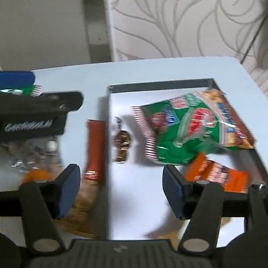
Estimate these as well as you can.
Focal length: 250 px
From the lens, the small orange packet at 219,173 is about 11 inches away.
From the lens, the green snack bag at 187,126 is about 11 inches away.
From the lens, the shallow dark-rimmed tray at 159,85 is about 16 inches away.
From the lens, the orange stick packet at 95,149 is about 13 inches away.
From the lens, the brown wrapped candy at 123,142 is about 13 inches away.
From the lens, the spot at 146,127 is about 13 inches away.
